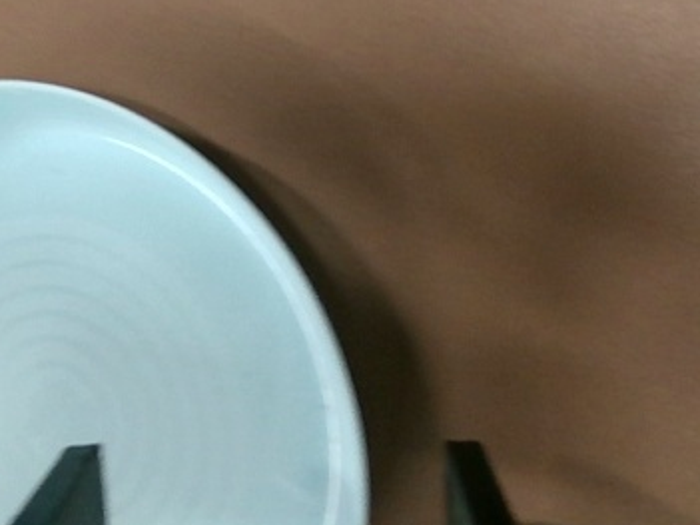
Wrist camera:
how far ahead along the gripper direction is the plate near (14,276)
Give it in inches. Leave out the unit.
2
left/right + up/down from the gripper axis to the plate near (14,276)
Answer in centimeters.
left by 7, up by 3
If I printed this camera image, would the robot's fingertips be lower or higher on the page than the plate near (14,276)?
lower
